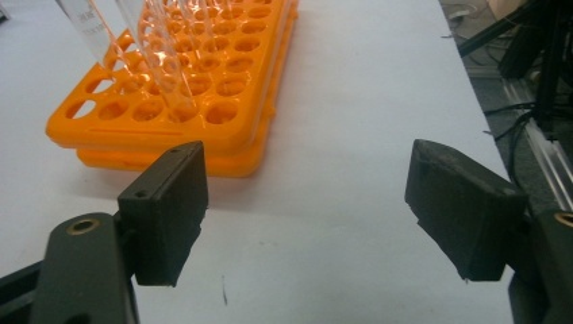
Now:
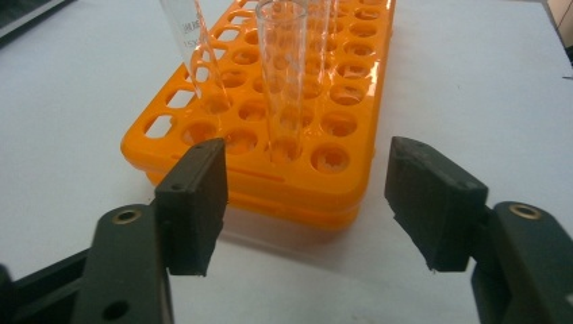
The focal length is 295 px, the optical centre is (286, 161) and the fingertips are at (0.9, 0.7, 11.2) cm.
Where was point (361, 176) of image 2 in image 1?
[246, 121]
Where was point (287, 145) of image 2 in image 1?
[185, 107]
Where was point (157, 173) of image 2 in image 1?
[82, 148]
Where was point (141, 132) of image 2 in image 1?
[64, 116]
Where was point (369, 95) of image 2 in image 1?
[259, 62]
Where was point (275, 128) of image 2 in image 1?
[175, 98]
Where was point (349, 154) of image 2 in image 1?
[238, 107]
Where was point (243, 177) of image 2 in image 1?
[149, 137]
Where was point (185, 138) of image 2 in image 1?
[103, 115]
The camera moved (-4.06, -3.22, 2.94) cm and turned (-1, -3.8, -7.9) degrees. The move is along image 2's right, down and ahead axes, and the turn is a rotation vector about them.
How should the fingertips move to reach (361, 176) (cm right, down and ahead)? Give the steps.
Same point in image 1: (246, 121)
Lens distortion: small
With the camera's turn undone = (246, 121) rotated by (1, 3.8, 7.9) degrees = (272, 112)
Disparity in x = 272 - 361 = -89 px
Pixels from centre = 272 - 286 = -14 px
Depth = (focal length × move right - pixels from centre × move ahead) / disparity = (295 × (-4.06) - (-14) × 2.94) / (-89) = (-1197.7 - (-41.16)) / (-89) = -1156.54 / (-89) = 13.0 cm
Right of the camera = (x - centre x) × depth / focal length = (361 - 286) × 13.0 / 295 = 3.3 cm
Down from the camera = (y - centre y) × depth / focal length = (176 - 161) × 13.0 / 295 = 0.7 cm
Offset = (right, down, depth) - fingertips = (3.3, 0.7, 13.0) - (0.9, 0.7, 11.2) = (2.4, 0.0, 1.8) cm
Between the fingers? no
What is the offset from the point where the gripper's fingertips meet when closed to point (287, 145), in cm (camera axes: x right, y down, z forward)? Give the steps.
Same point in image 1: (185, 107)
Lens distortion: small
With the camera's turn undone = (185, 107) rotated by (1, 3.8, 7.9) degrees = (215, 91)
Disparity in x = 215 - 287 = -72 px
Pixels from centre = 215 - 286 = -71 px
Depth = (focal length × move right - pixels from centre × move ahead) / disparity = (295 × (-4.06) - (-71) × 2.94) / (-72) = (-1197.7 - (-208.74)) / (-72) = -988.96 / (-72) = 13.7 cm
Right of the camera = (x - centre x) × depth / focal length = (287 - 286) × 13.7 / 295 = 0.0 cm
Down from the camera = (y - centre y) × depth / focal length = (145 - 161) × 13.7 / 295 = -0.7 cm
Offset = (right, down, depth) - fingertips = (0.0, -0.7, 13.7) - (0.9, 0.7, 11.2) = (-0.9, -1.4, 2.5) cm
Between the fingers? no
